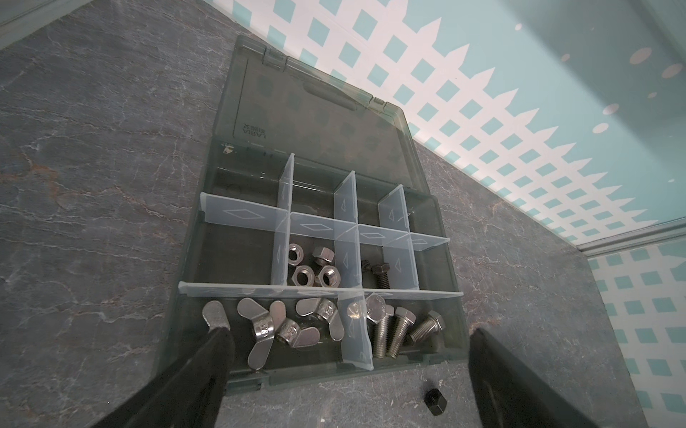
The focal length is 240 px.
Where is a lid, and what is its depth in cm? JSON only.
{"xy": [289, 109], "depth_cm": 34.2}
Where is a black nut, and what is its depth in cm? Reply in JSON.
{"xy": [434, 400], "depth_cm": 26.5}
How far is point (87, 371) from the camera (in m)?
0.164
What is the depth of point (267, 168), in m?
0.269
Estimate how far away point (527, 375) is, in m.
0.065
